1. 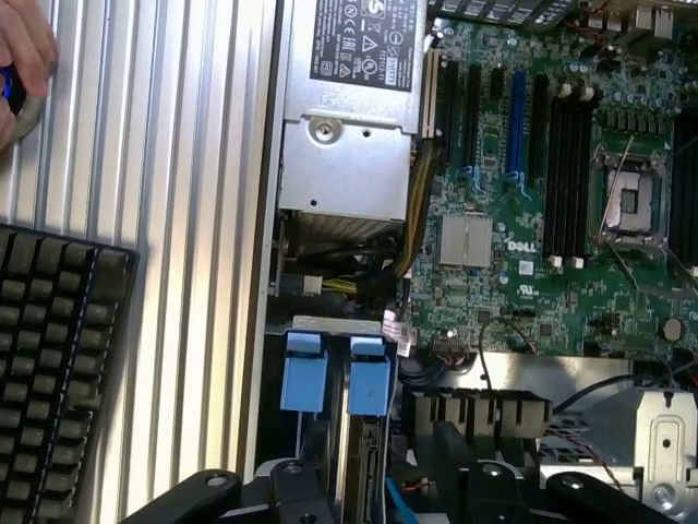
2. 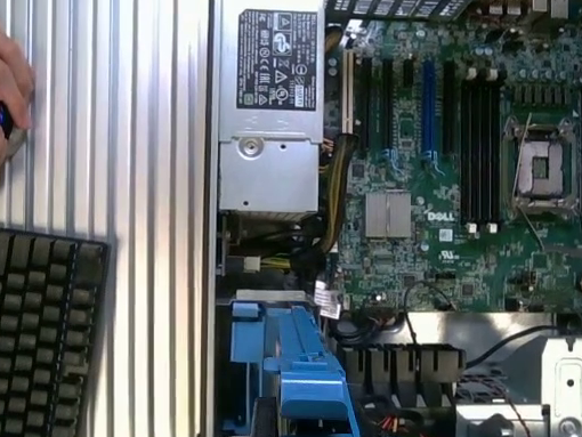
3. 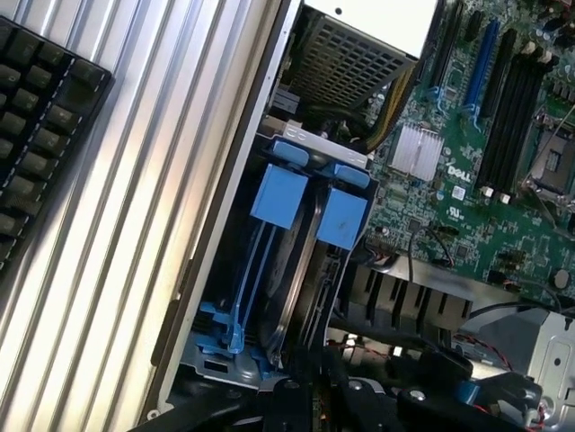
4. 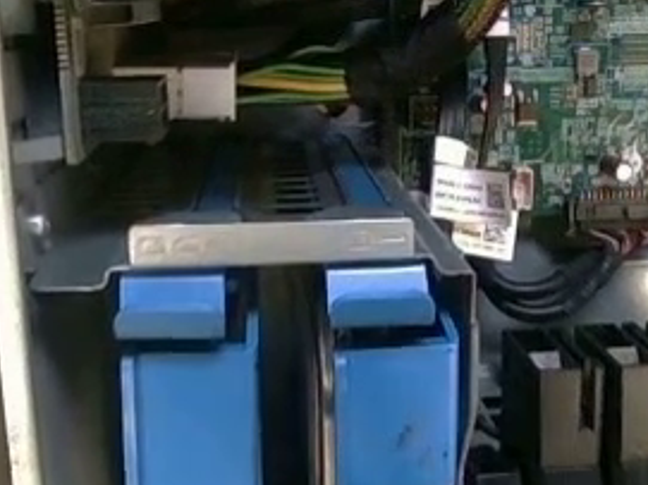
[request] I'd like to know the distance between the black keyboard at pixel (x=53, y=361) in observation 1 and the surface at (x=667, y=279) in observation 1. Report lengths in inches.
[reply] 20.1 inches
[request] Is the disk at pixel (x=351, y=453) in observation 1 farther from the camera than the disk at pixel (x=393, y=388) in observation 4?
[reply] yep
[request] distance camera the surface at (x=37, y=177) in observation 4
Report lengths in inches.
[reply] 5.7 inches
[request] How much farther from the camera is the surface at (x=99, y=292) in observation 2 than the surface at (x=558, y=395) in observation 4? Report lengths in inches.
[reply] 7.4 inches
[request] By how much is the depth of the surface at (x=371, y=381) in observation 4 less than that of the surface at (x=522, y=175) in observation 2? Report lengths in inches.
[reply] 11.5 inches
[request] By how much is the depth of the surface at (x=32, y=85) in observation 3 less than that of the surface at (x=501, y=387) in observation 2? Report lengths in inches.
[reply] 5.5 inches
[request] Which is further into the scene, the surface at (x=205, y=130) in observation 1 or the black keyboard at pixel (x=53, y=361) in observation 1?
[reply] the surface at (x=205, y=130) in observation 1
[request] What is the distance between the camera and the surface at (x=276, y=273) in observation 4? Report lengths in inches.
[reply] 6.3 inches
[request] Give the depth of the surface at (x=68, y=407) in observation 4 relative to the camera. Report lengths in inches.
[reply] 6.0 inches
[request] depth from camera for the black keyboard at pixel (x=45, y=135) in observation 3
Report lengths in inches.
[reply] 9.9 inches
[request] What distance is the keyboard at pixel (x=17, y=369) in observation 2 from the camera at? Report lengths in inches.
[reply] 15.1 inches
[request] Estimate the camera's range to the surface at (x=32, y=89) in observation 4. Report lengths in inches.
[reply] 5.6 inches
